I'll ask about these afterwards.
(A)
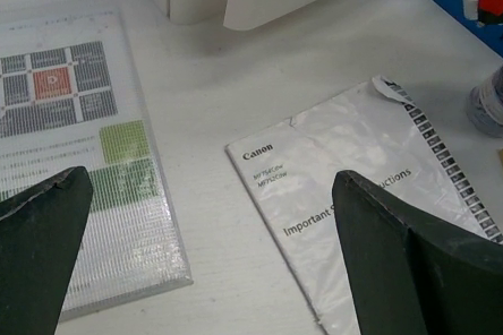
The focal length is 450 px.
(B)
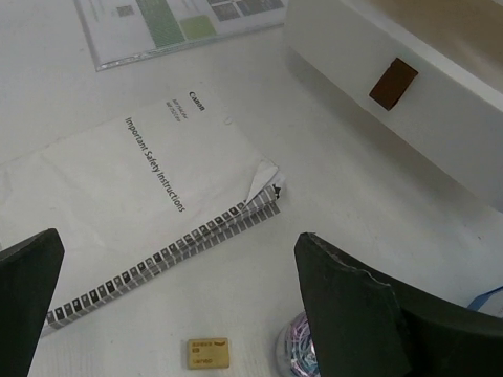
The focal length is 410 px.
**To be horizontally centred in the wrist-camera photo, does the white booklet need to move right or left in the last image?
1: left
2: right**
2

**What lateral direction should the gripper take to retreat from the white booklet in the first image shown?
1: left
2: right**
1

